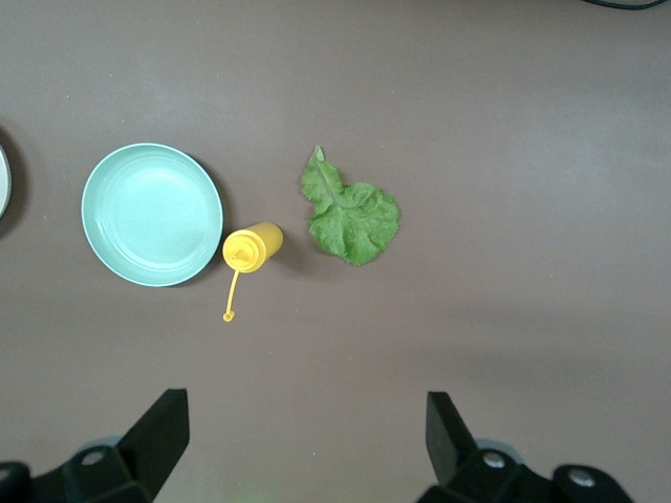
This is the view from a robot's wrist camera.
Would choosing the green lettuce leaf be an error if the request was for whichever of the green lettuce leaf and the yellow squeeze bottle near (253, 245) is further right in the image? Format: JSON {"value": "no"}
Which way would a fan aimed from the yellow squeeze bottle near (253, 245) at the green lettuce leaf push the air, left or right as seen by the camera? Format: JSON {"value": "right"}
